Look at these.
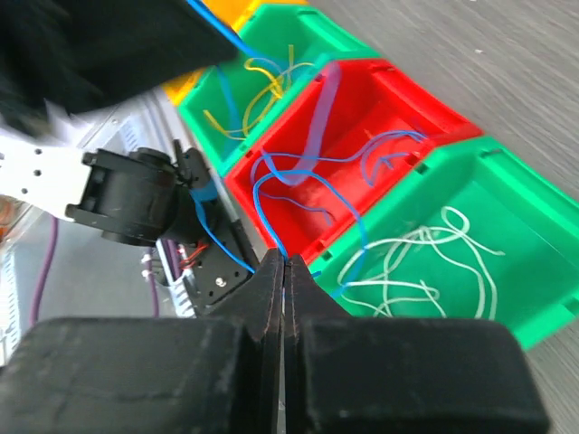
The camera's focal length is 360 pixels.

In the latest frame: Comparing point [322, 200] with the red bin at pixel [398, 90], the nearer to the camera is the red bin at pixel [398, 90].
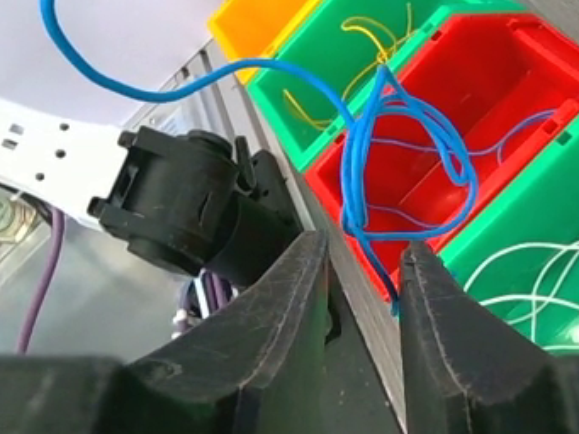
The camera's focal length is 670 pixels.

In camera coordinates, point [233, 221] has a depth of 0.466m.
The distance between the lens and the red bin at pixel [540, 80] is 0.419m.
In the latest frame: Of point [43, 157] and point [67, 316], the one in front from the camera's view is point [43, 157].
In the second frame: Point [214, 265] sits 0.479m from the camera.
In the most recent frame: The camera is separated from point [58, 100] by 0.750m.
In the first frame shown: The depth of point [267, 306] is 0.087m.
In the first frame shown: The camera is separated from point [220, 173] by 0.325m.
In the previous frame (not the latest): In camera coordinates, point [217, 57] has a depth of 0.168m.
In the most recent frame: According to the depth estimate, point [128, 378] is 0.042m from the camera.
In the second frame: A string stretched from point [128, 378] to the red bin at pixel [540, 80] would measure 0.427m.
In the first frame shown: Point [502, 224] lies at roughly 0.269m from the camera.
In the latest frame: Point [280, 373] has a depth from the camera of 0.080m.
